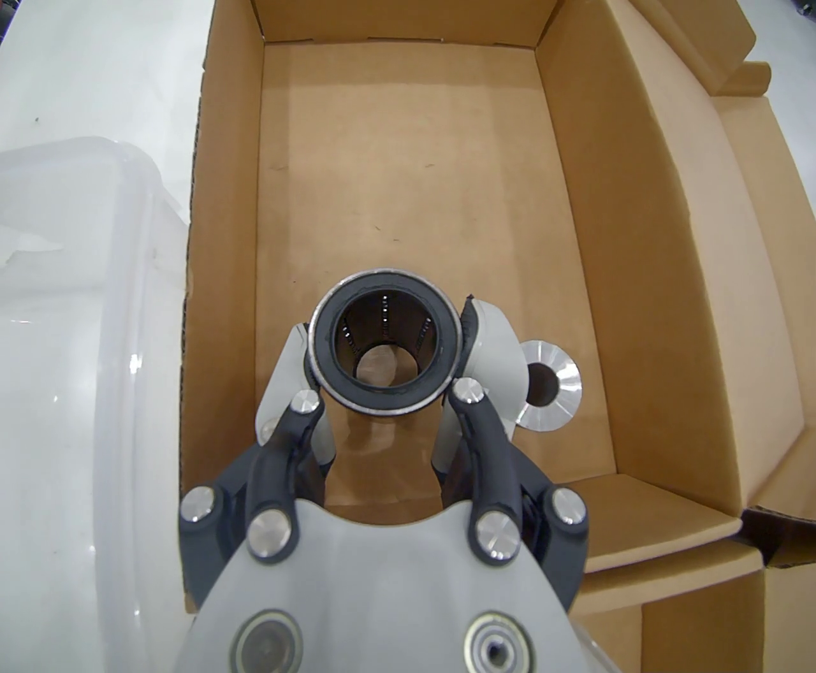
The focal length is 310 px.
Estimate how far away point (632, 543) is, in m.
0.11
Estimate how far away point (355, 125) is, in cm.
19.9
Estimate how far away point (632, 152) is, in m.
0.15
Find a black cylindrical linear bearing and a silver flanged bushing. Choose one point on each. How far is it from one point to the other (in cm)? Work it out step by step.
Black cylindrical linear bearing: at (331, 377), depth ≈ 10.0 cm
Silver flanged bushing: at (563, 383), depth ≈ 12.7 cm
Offset across the image ≈ 9.2 cm
Depth offset = 12.7 − 10.0 = 2.7 cm
Straight-line distance = √(offset across the image² + depth offset²) = √(9.2² + 2.7²) = 9.6 cm
